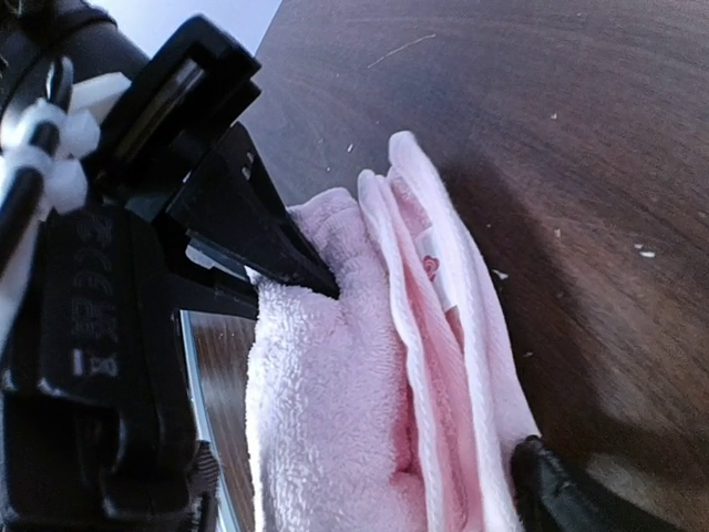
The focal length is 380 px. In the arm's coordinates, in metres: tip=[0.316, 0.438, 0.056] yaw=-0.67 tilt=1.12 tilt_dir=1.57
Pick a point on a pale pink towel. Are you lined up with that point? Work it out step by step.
Pale pink towel: at (328, 403)
Where the gripper would land, going straight down: (366, 465)
Gap right in the picture ≈ -0.004 m
Gap up in the picture ≈ 0.018 m
Picture right, in the arm's axes = (cos(yaw), sin(yaw)) = (cos(-0.67), sin(-0.67)) = (0.784, -0.621)
Picture up, in the arm's axes = (-sin(yaw), cos(yaw)) = (0.621, 0.784)
Move = gap right * picture right + gap up * picture up = -0.004 * (0.784, -0.621) + 0.018 * (0.621, 0.784) = (0.008, 0.017) m
Goal = tip + move = (0.316, 0.438) + (0.008, 0.017) = (0.324, 0.455) m
Length of the move = sqrt(0.008^2 + 0.017^2) = 0.019 m
Lined up (within 0.02 m)? 0.019 < 0.02, so yes
